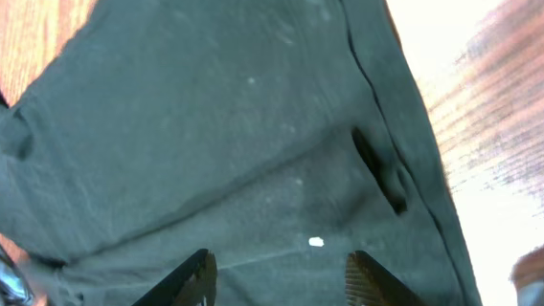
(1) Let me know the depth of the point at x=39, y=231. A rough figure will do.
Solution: About 16 inches.
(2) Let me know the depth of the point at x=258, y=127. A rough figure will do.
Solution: About 7 inches.
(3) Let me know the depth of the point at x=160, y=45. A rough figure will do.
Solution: About 7 inches.
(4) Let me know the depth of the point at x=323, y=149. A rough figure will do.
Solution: About 6 inches.
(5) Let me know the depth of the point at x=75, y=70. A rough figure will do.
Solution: About 9 inches.
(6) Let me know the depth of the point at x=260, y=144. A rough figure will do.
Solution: About 7 inches.
